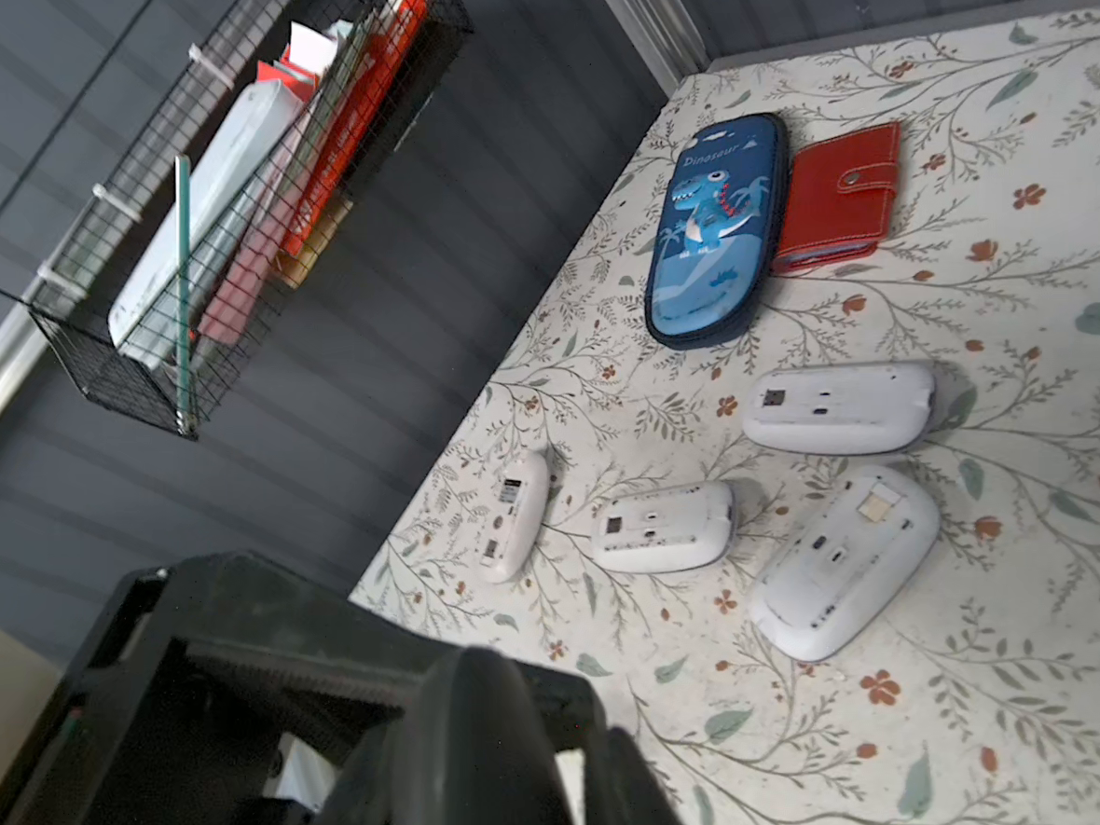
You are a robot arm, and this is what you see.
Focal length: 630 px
If the slim white mouse at pixel <658, 532> is tapped gently on its right side as the camera sees it, so it shifts a bit, are the white boxed mouse at pixel <851, 559> and the slim white mouse at pixel <658, 532> closer together or further apart afterwards? Answer: further apart
If you're looking at the white boxed mouse at pixel <851, 559> in the image and want to look at the slim white mouse at pixel <658, 532> next, which way do you shift your gaze, right or left? Answer: left
